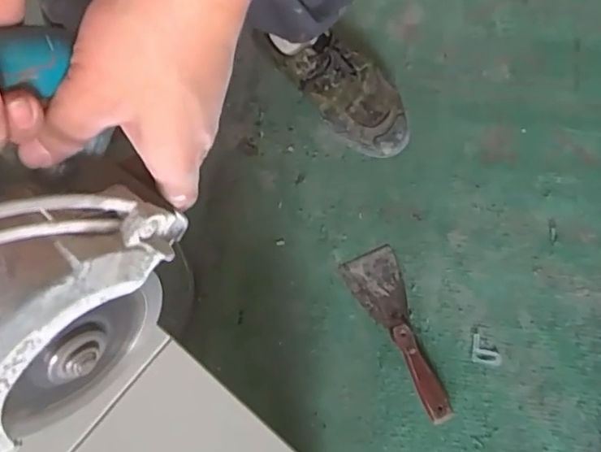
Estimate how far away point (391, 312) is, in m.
0.661
